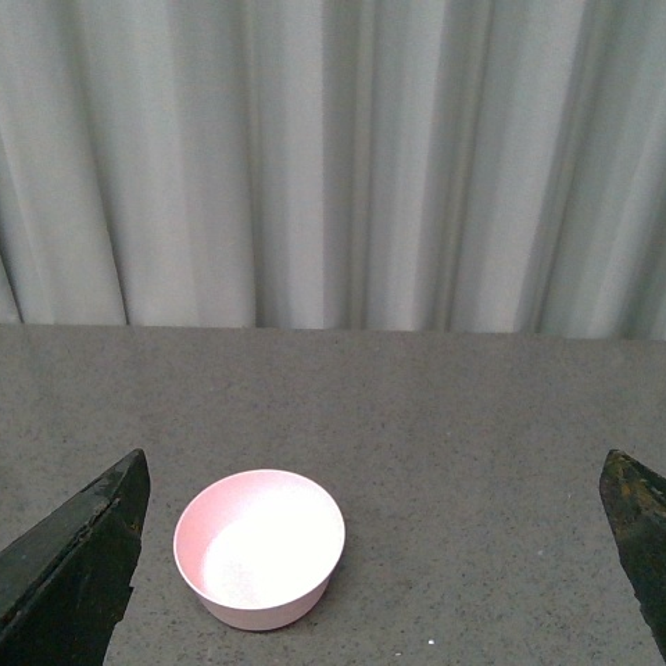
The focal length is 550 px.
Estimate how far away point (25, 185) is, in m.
0.62
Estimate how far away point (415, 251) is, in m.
0.70
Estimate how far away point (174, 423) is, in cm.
57.0
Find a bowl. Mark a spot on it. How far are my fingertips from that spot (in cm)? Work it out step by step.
Where the fingertips would meet: at (361, 463), depth ≈ 10.0 cm
Bowl: at (260, 537), depth ≈ 44.4 cm
Forward = object depth - fingertip depth = 44.4 - 10.0 = 34.4 cm
Right of the fingertips ≈ -5.5 cm
Down from the fingertips ≈ 13.7 cm
Straight-line distance = √(forward² + right² + down²) = √(34.4² + (-5.5)² + 13.7²) = 37.4 cm
